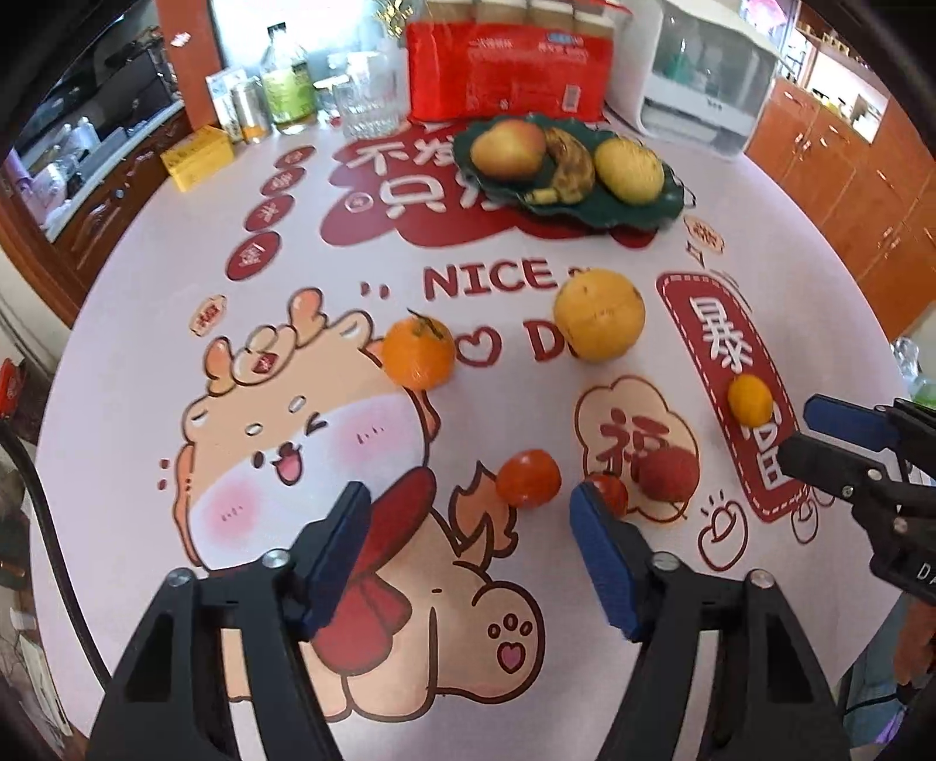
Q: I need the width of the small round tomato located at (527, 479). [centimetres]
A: 3.0 centimetres
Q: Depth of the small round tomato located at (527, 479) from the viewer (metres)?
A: 0.159 metres
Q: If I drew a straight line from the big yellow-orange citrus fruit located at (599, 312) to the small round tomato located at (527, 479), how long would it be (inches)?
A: 3.6 inches
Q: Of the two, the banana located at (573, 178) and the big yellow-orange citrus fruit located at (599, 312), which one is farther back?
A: the banana
